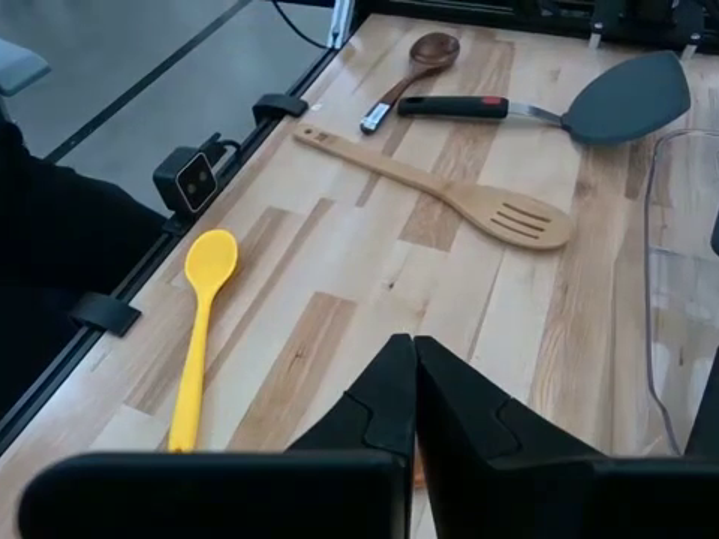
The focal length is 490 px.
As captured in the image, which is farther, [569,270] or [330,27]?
[330,27]

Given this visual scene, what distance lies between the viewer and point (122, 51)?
2462 millimetres

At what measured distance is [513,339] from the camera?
358 mm

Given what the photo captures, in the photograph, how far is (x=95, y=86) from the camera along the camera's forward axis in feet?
7.442

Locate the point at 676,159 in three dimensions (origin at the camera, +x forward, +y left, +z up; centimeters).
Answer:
(46.7, -30.8, 10.7)

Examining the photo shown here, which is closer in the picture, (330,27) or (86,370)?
(86,370)

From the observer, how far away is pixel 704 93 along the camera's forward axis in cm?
53.1

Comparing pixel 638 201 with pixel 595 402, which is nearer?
pixel 595 402

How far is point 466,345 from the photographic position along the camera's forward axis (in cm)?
35.8

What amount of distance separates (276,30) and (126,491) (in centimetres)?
277.3

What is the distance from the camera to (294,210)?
45.9 centimetres

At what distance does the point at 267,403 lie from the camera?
0.339 meters

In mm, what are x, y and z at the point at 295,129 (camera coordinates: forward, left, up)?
(530, 69, 151)

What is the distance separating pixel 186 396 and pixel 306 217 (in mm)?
190

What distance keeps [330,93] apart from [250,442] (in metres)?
0.412

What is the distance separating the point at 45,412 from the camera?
347 millimetres

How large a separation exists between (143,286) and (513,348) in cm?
30.3

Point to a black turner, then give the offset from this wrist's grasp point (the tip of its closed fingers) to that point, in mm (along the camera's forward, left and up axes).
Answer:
(545,110), offset (423, -192, 194)
